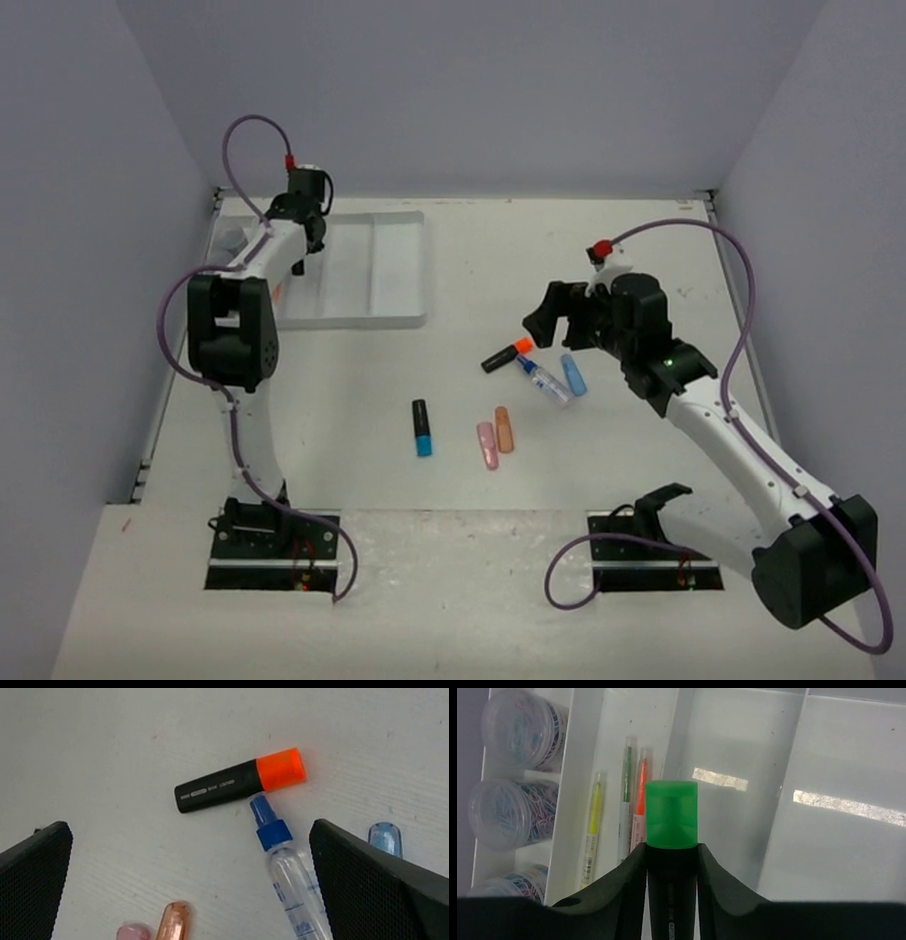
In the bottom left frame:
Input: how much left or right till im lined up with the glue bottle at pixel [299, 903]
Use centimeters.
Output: 7 cm right
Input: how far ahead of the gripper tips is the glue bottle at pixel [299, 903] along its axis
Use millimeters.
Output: 30 mm
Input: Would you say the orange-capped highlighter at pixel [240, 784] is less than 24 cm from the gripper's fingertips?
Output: Yes
